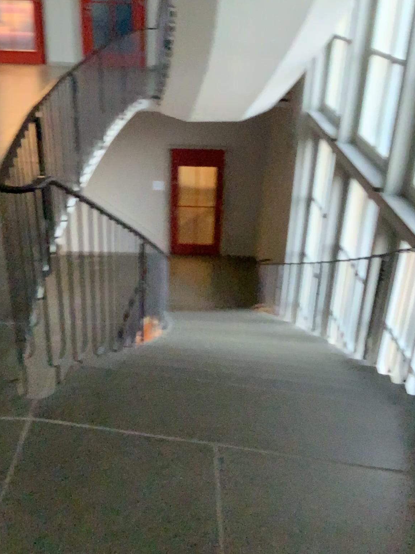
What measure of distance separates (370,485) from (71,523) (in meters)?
1.02

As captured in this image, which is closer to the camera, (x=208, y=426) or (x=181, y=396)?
(x=208, y=426)

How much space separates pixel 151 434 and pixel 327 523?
0.70 metres

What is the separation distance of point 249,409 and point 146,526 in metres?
0.67

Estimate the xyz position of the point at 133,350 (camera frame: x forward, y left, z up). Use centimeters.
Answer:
(316, 40, -40)

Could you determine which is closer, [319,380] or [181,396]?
[181,396]

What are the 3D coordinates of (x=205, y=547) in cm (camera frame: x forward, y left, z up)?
(181, 1, -82)

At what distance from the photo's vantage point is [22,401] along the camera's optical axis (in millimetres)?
2358

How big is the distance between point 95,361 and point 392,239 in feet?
9.66

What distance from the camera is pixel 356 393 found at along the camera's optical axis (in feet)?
8.81

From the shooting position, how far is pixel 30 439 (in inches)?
85.6

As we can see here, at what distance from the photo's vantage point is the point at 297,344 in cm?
437

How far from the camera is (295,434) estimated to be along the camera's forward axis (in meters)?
2.26

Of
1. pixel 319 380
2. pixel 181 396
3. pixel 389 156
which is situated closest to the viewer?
pixel 181 396

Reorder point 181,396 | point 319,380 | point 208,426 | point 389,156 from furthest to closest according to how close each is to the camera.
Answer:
point 389,156 > point 319,380 > point 181,396 > point 208,426

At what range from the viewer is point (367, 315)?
4660mm

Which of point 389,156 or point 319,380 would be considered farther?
point 389,156

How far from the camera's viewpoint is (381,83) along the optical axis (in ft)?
15.6

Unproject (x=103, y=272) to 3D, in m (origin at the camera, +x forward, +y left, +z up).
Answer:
(3.01, 0.54, 0.03)

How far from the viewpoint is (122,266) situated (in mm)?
3269

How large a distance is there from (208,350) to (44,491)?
5.84ft

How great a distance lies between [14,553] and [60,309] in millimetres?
1258

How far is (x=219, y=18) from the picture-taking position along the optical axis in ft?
15.7
